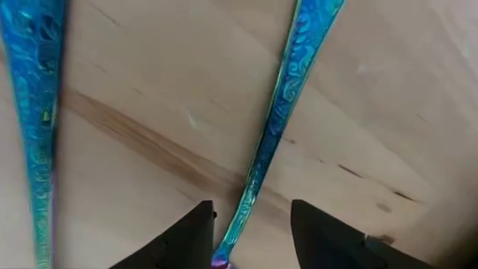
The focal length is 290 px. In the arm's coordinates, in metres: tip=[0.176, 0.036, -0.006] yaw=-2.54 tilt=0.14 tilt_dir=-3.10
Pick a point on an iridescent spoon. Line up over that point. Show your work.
Iridescent spoon: at (30, 18)
Going straight down, the gripper lands at: (250, 188)
Error right in the picture ≈ -0.067 m
Error up in the picture ≈ 0.065 m
Picture right, in the arm's axes = (cos(yaw), sin(yaw)) = (cos(-2.54), sin(-2.54)) = (-0.824, -0.566)
Picture up, in the arm's axes = (-sin(yaw), cos(yaw)) = (0.566, -0.824)
Move = error right * picture right + error up * picture up = -0.067 * (-0.824, -0.566) + 0.065 * (0.566, -0.824) = (0.092, -0.016) m
Target = tip + move = (0.176, 0.036) + (0.092, -0.016) = (0.268, 0.020) m
Length of the move = sqrt(0.092^2 + (-0.016)^2) = 0.093 m
Lined up before moving (within 0.02 m)? 0.093 >= 0.02, so no
